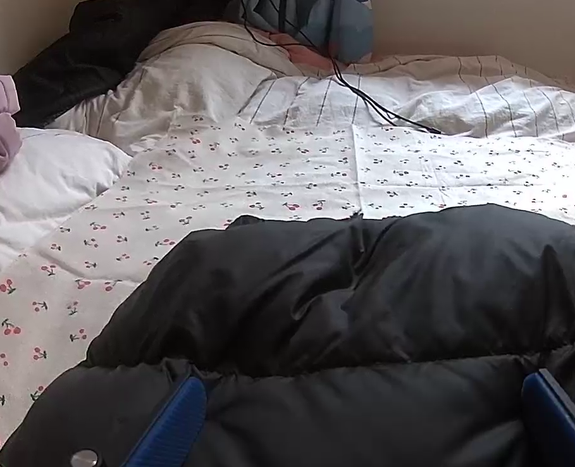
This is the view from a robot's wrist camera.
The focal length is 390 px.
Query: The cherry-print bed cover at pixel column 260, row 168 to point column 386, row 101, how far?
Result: approximately 0.318 meters
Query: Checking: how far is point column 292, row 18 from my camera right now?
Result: approximately 0.857 meters
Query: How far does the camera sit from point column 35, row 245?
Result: approximately 0.284 meters
